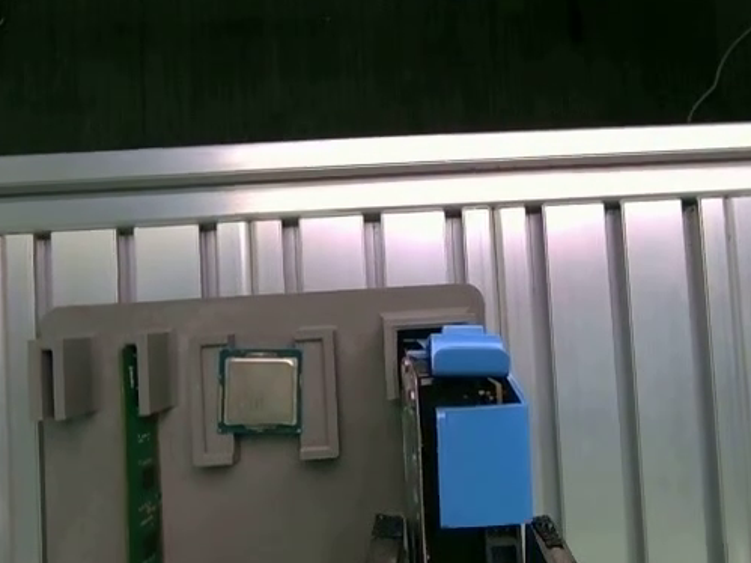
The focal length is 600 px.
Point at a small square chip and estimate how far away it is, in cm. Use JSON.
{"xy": [258, 377], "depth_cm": 26.2}
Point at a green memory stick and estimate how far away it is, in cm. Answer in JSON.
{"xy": [145, 520], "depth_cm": 25.6}
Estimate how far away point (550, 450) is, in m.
0.288
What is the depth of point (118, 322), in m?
0.272
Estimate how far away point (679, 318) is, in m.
0.294
